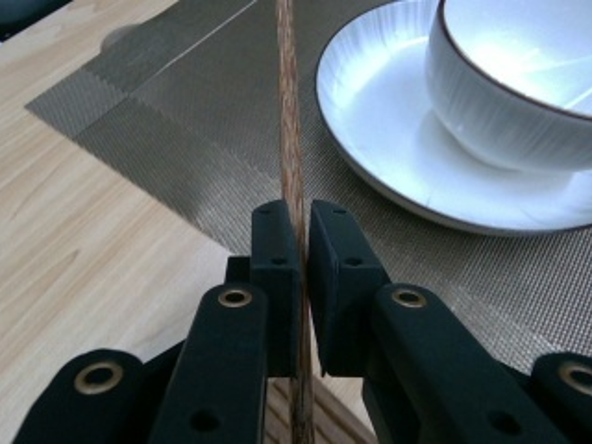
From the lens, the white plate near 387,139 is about 237 mm away.
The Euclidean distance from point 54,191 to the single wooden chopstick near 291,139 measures 172 mm.
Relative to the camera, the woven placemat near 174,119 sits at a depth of 251 mm.
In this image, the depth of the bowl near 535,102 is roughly 160 mm.
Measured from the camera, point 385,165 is 226 mm away.
